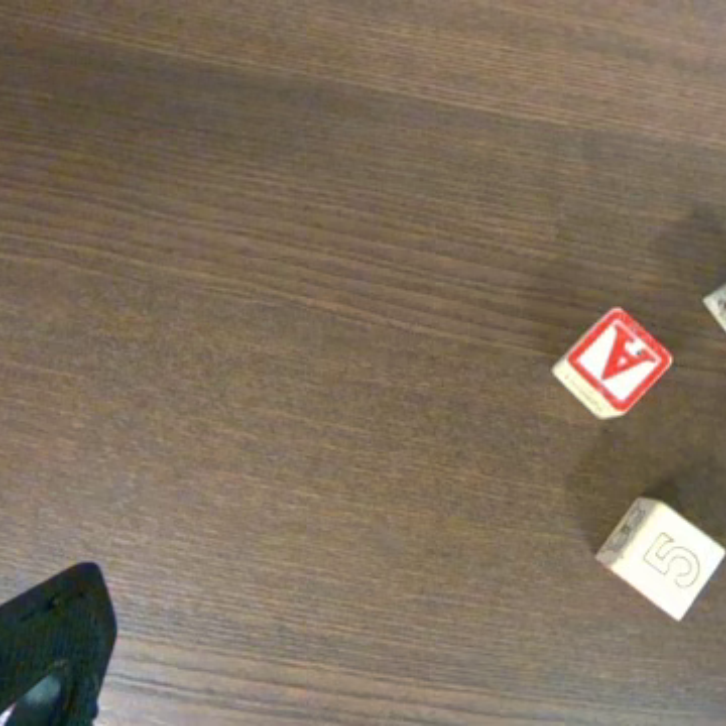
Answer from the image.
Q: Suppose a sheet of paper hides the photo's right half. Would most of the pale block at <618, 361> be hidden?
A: Yes
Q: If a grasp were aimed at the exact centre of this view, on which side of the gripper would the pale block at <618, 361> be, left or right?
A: Right
